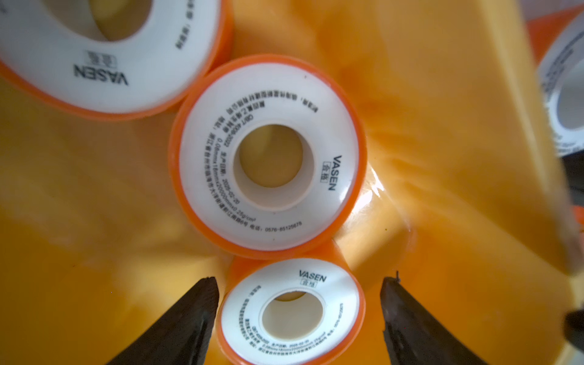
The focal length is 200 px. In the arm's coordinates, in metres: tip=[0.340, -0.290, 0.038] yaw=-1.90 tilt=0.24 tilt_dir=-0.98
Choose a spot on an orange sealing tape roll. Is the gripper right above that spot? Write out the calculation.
Orange sealing tape roll: at (266, 223)
Spot straight below the gripper: (294, 291)
Gap right in the image ≈ -0.011 m
Gap up in the image ≈ 0.036 m
Image right, in the arm's axes = (cos(yaw), sin(yaw)) = (cos(-1.90), sin(-1.90)) = (-0.323, -0.946)
Image up, in the arm's axes = (-sin(yaw), cos(yaw)) = (0.946, -0.323)
Move = gap right * image right + gap up * image up = -0.011 * (-0.323, -0.946) + 0.036 * (0.946, -0.323) = (0.038, -0.001) m
Target = tip + move = (0.340, -0.290) + (0.038, -0.001) = (0.378, -0.291) m
Distance to move = sqrt(0.038^2 + (-0.001)^2) = 0.038 m
Lined up (within 0.02 m)? 0.038 >= 0.02, so no
